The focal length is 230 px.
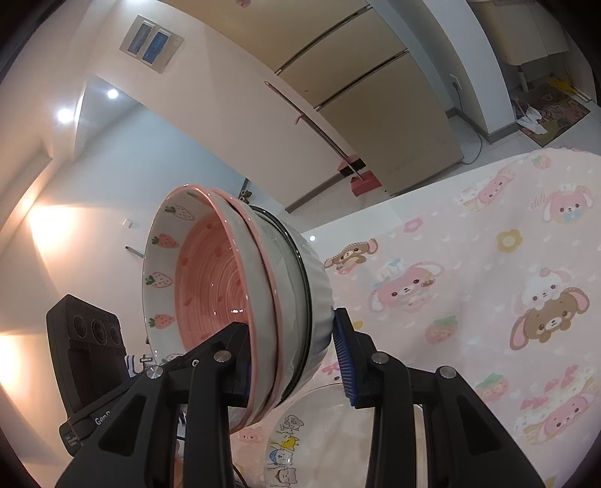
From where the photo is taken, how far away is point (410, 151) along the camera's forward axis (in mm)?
982

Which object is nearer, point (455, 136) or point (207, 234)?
point (207, 234)

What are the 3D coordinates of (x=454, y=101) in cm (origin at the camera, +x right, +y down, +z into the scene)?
(101.7, -99.7, 101.5)

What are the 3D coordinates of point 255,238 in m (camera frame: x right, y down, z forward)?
(-0.015, -0.005, 0.077)

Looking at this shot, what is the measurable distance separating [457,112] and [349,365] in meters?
1.789

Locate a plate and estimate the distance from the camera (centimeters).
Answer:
(323, 432), 19.3 centimeters

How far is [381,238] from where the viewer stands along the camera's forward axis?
0.974ft

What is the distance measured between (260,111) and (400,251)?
1460mm

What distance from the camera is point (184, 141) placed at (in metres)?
2.816

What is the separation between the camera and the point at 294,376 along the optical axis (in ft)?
0.281

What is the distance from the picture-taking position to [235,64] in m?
1.033

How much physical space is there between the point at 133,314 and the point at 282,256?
2.418 m

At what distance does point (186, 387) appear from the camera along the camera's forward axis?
0.059 meters

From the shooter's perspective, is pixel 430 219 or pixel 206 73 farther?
pixel 206 73

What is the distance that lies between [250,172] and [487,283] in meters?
1.819

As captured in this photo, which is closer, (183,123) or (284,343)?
(284,343)

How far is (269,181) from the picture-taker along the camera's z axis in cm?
181.0

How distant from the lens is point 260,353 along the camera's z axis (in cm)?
6.8
